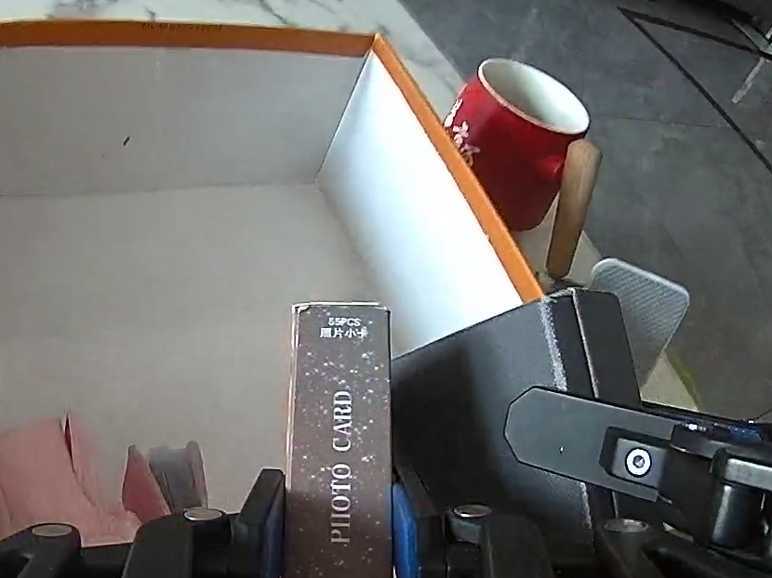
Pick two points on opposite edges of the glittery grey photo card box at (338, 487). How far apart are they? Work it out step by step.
Physical size ≈ 1.9 cm
Edge pixels: (288, 487), (390, 489)
Size in the image = √((390 − 288)² + (489 − 487)²) = 102 px
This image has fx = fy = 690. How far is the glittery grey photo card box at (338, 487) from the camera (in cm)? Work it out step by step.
Distance = focal length × physical size ÷ size in the image = 690 × 1.9 ÷ 102 = 12.9 cm
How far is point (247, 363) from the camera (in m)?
0.33
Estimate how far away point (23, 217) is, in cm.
33.1
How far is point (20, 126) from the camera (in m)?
0.30
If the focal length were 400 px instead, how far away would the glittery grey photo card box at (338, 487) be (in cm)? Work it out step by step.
Distance = focal length × physical size ÷ size in the image = 400 × 1.9 ÷ 102 = 7.5 cm
